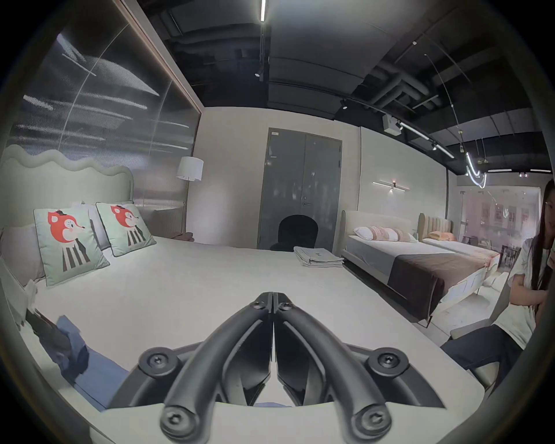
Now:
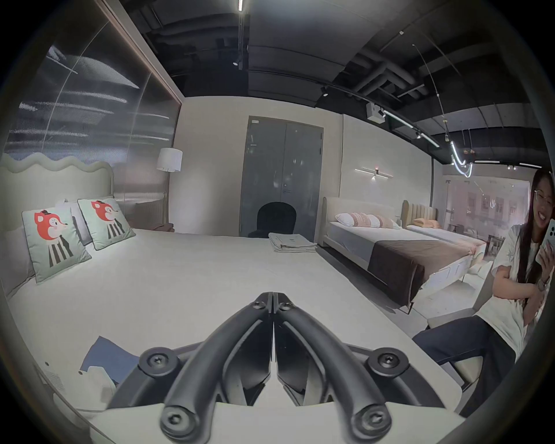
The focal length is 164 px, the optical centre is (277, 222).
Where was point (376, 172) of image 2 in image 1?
[393, 185]
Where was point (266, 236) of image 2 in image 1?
[291, 249]
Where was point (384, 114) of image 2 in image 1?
[401, 126]
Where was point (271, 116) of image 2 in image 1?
[290, 128]
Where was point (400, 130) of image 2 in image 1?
[416, 142]
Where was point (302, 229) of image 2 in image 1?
[322, 242]
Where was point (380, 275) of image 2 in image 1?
[400, 289]
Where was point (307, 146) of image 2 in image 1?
[326, 159]
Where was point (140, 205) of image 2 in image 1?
[159, 212]
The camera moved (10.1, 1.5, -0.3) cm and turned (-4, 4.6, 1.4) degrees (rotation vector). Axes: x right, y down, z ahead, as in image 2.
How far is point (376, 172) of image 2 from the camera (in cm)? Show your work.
In image 1: (393, 185)
Lens distortion: too large to triangulate
Estimated depth ≈ 311.6 cm
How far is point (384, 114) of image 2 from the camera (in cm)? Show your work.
In image 1: (401, 126)
Lens distortion: too large to triangulate
Estimated depth ≈ 207.5 cm
